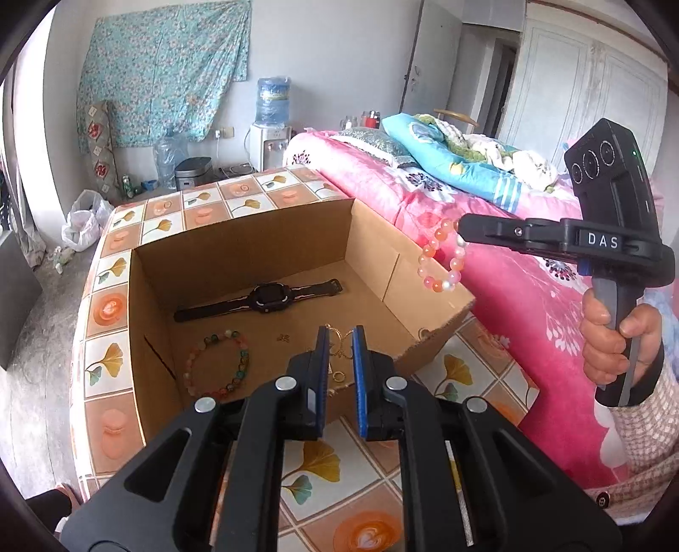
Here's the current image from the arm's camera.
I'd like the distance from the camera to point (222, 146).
1755 mm
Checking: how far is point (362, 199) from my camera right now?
623 mm
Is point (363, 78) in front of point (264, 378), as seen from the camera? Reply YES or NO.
NO
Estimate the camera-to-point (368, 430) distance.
68 mm
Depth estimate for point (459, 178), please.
684 mm
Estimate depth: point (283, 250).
348 mm
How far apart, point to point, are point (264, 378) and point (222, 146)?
2045 mm
